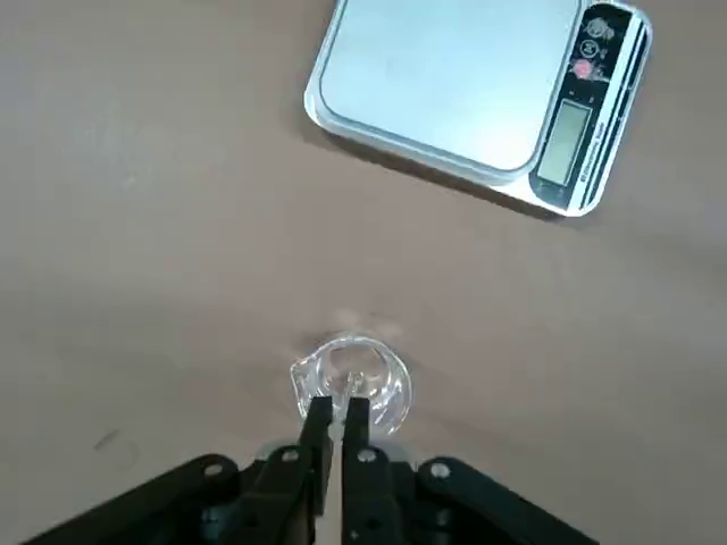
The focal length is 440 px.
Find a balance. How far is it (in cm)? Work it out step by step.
Location: (506, 95)
Endpoints: (331, 22), (625, 120)
Size in pixels = sqrt((625 - 331)^2 + (120 - 22)^2) = 310 px
Physical size ≈ 19.8 cm
Depth = focal length * physical size / size in pixels = 440 * 19.8 / 310 = 28.1 cm
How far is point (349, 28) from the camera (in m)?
0.265
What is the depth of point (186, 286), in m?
0.294
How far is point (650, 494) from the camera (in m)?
0.301
